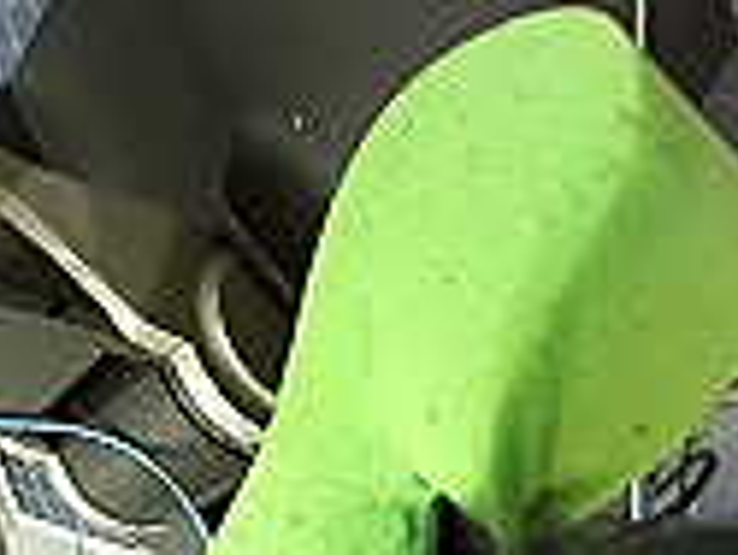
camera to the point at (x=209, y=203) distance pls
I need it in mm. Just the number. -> 328
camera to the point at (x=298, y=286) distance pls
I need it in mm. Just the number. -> 274
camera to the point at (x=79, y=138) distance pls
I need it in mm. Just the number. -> 412
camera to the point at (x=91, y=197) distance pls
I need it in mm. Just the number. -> 256
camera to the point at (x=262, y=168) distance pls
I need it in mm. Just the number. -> 287
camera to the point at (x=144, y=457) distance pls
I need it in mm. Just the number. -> 266
